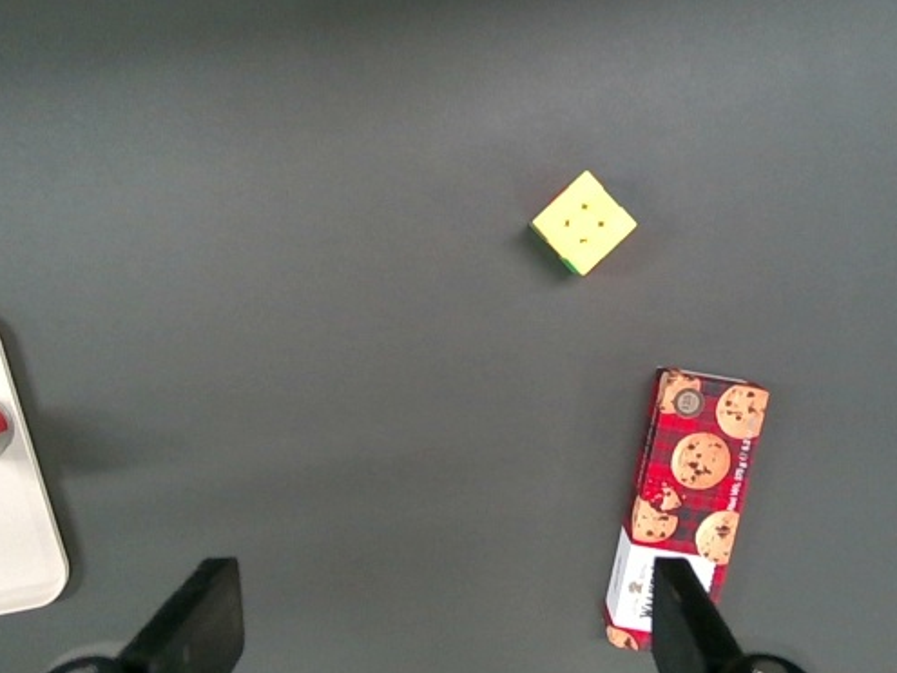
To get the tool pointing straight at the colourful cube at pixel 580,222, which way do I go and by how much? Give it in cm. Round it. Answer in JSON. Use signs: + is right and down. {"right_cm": 8, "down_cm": -9}
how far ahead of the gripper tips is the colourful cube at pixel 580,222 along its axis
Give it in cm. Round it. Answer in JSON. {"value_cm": 38}
